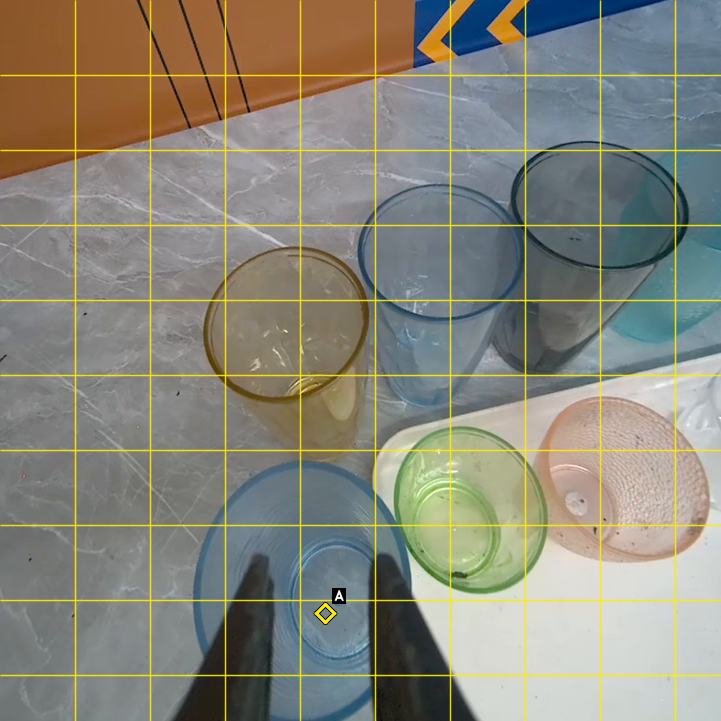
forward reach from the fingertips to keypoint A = 12cm.
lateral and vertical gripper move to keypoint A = 0cm to the right, then 20cm down.
